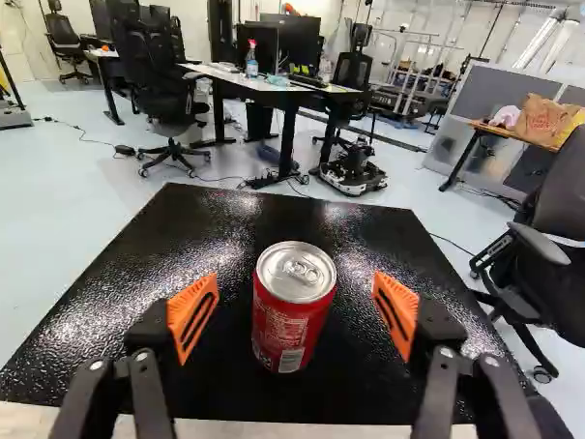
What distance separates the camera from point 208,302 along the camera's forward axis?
0.17 meters

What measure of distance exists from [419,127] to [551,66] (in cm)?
272.0

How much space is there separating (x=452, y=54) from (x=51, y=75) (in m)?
8.41

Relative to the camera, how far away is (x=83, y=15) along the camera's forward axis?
13.790ft

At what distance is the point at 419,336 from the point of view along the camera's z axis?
0.12 m

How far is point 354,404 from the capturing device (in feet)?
0.58

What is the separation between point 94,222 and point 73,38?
5.29 m

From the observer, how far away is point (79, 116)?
3059 mm

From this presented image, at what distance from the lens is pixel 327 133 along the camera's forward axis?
2.28 meters

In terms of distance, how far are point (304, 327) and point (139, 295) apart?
0.18m

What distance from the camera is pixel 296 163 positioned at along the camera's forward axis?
243.2cm

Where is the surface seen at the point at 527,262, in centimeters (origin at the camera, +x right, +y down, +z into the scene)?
(95.0, 17.4, 89.4)

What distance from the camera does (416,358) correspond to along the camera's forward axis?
11.6 cm

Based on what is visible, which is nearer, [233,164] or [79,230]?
[79,230]

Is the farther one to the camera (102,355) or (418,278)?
(418,278)

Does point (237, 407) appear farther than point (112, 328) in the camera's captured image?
No

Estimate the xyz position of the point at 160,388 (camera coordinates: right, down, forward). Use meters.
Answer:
(-0.055, 0.071, 0.093)
